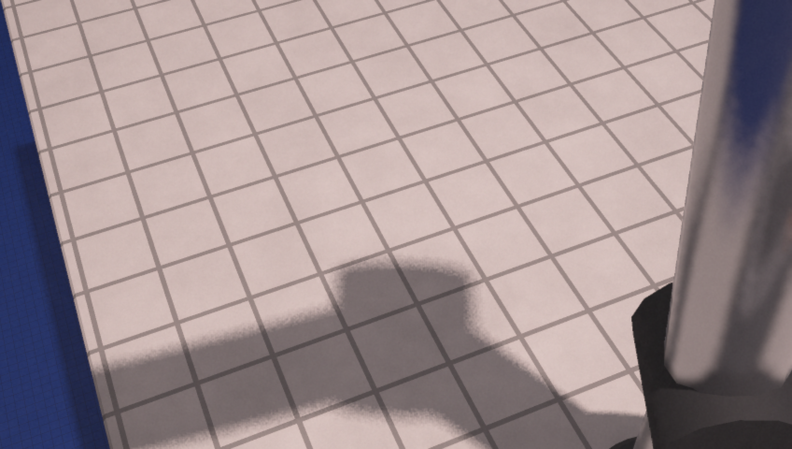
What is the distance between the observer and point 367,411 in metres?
0.59

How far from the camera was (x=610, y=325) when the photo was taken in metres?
0.63

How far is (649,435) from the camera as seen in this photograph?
0.45m

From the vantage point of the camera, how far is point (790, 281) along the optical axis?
324 mm

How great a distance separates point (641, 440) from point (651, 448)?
0.01 meters

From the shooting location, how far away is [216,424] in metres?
0.59

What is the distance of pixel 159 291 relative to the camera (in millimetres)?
661

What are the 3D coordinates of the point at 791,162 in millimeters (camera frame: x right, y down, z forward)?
(116, -18, 280)

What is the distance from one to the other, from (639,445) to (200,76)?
50.6 cm

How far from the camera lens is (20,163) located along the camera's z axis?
1965 millimetres

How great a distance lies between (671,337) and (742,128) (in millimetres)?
131

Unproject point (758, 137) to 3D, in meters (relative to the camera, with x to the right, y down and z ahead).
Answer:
(0.106, -0.025, 0.278)

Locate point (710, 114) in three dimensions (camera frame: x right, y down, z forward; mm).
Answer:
(97, -34, 293)

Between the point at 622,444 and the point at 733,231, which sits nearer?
the point at 733,231

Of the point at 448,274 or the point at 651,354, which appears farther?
the point at 448,274

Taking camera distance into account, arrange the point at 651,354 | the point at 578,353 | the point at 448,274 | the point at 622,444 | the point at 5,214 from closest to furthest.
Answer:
the point at 651,354 → the point at 622,444 → the point at 578,353 → the point at 448,274 → the point at 5,214

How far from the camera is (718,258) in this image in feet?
1.07

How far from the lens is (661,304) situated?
0.42 meters

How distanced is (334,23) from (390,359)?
35.9cm

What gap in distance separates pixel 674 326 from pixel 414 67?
47.4 cm

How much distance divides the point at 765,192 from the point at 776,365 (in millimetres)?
103

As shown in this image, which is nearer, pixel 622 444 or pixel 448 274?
pixel 622 444

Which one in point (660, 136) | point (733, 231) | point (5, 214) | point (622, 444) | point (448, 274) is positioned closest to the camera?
point (733, 231)
